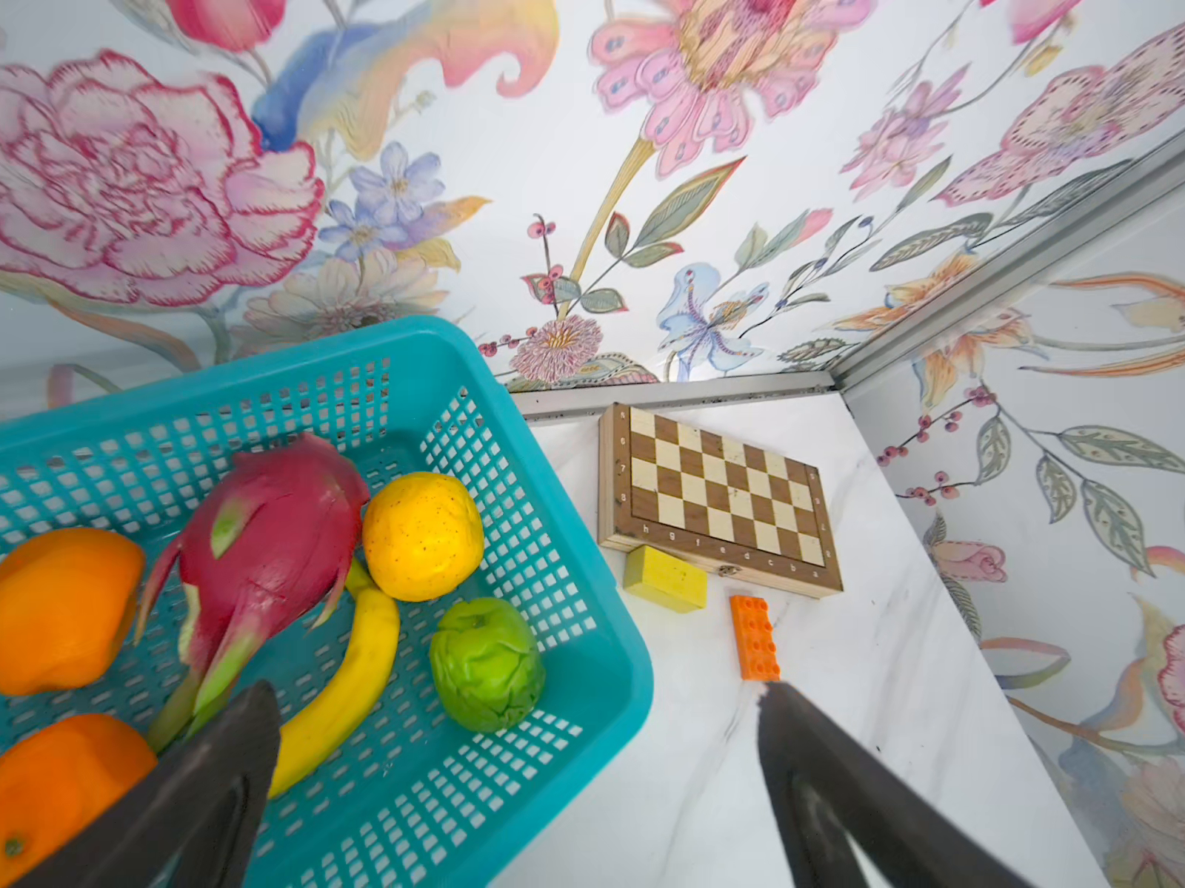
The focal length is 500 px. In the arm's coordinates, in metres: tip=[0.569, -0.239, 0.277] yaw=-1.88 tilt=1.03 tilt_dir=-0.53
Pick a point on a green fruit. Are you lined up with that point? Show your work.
Green fruit: pixel (489, 673)
Going straight down, the gripper lands at: (370, 737)
Offset right in the image ≈ 0.055 m
Offset up in the image ≈ 0.028 m
Image right, in the arm's axes = (cos(yaw), sin(yaw)) = (cos(-1.88), sin(-1.88)) = (-0.304, -0.953)
Image up, in the arm's axes = (-sin(yaw), cos(yaw)) = (0.953, -0.304)
Move = offset right × image right + offset up × image up = 0.055 × (-0.304, -0.953) + 0.028 × (0.953, -0.304) = (0.010, -0.061) m
New position = tip + move = (0.569, -0.239) + (0.010, -0.061) = (0.579, -0.300) m
Distance to move = √(0.010² + (-0.061)²) = 0.062 m
Lined up (within 0.02 m)? 0.062 ≥ 0.02, so no
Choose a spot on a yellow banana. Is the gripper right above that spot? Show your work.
Yellow banana: pixel (321, 726)
Going straight down, the gripper lands at: (370, 737)
Offset right in the image ≈ -0.030 m
Offset up in the image ≈ 0.004 m
Image right, in the arm's axes = (cos(yaw), sin(yaw)) = (cos(-1.88), sin(-1.88)) = (-0.304, -0.953)
Image up, in the arm's axes = (-sin(yaw), cos(yaw)) = (0.953, -0.304)
Move = offset right × image right + offset up × image up = -0.030 × (-0.304, -0.953) + 0.004 × (0.953, -0.304) = (0.013, 0.027) m
New position = tip + move = (0.569, -0.239) + (0.013, 0.027) = (0.582, -0.212) m
Distance to move = √(0.013² + 0.027²) = 0.030 m
Lined up (within 0.02 m)? 0.030 ≥ 0.02, so no
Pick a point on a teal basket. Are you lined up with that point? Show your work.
Teal basket: pixel (430, 800)
Going straight down, the gripper lands at: (370, 737)
Offset right in the image ≈ 0.031 m
Offset up in the image ≈ -0.028 m
Image right, in the arm's axes = (cos(yaw), sin(yaw)) = (cos(-1.88), sin(-1.88)) = (-0.304, -0.953)
Image up, in the arm's axes = (-sin(yaw), cos(yaw)) = (0.953, -0.304)
Move = offset right × image right + offset up × image up = 0.031 × (-0.304, -0.953) + (-0.028) × (0.953, -0.304) = (-0.036, -0.021) m
New position = tip + move = (0.569, -0.239) + (-0.036, -0.021) = (0.533, -0.260) m
Distance to move = √((-0.036)² + (-0.021)²) = 0.042 m
Lined up (within 0.02 m)? 0.042 ≥ 0.02, so no
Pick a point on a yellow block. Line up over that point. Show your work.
Yellow block: pixel (667, 581)
Going straight down, the gripper lands at: (370, 737)
Offset right in the image ≈ 0.214 m
Offset up in the image ≈ 0.099 m
Image right, in the arm's axes = (cos(yaw), sin(yaw)) = (cos(-1.88), sin(-1.88)) = (-0.304, -0.953)
Image up, in the arm's axes = (-sin(yaw), cos(yaw)) = (0.953, -0.304)
Move = offset right × image right + offset up × image up = 0.214 × (-0.304, -0.953) + 0.099 × (0.953, -0.304) = (0.029, -0.234) m
New position = tip + move = (0.569, -0.239) + (0.029, -0.234) = (0.598, -0.473) m
Distance to move = √(0.029² + (-0.234)²) = 0.236 m
Lined up before the move (within 0.02 m)? 0.236 ≥ 0.02, so no
